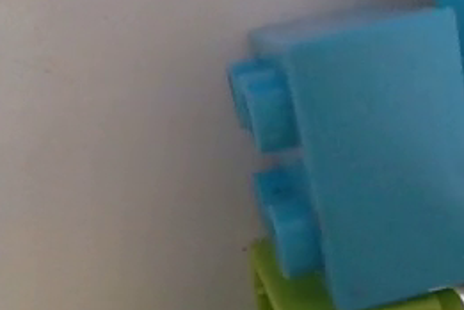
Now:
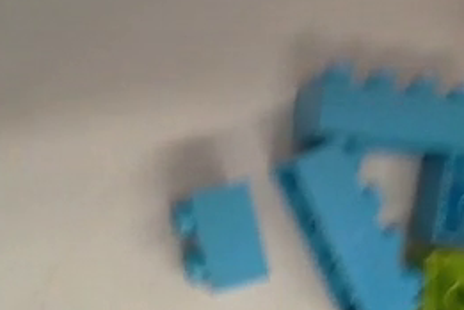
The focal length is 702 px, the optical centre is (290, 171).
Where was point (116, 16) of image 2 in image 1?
out of view
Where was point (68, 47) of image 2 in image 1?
out of view
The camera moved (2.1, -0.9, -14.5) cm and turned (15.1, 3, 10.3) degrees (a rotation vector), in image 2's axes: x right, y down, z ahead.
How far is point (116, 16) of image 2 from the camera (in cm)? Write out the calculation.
Match in image 1: out of view, so can't triangulate
Depth ≈ 24.6 cm
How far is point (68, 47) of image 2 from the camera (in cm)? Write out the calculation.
Match in image 1: out of view, so can't triangulate
Depth ≈ 24.1 cm
